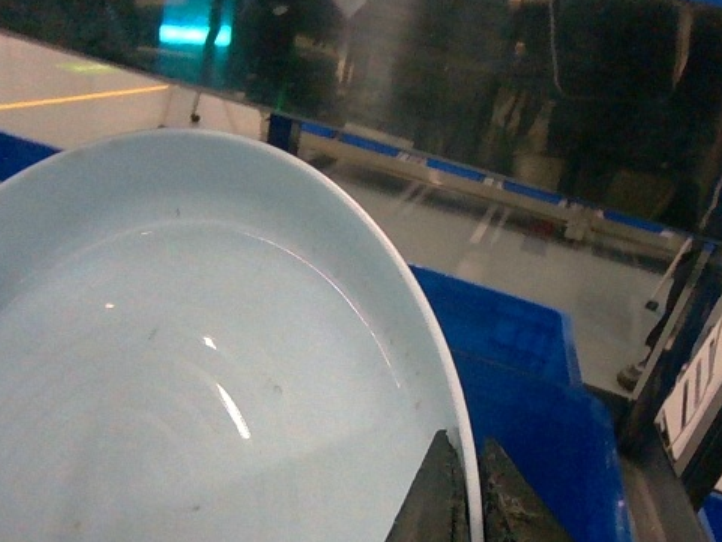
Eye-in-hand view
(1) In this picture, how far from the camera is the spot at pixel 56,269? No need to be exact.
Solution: About 0.16 meters.
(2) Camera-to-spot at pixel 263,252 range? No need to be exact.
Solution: 0.14 meters from the camera.
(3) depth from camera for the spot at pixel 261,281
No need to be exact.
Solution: The camera is 0.13 meters from the spot at pixel 261,281.
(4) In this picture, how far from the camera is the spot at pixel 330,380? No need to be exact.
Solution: It's 0.12 meters away.
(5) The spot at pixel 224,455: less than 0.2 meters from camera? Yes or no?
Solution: Yes
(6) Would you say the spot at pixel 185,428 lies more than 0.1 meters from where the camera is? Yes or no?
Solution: Yes
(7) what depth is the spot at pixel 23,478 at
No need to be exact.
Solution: Its depth is about 0.14 meters.
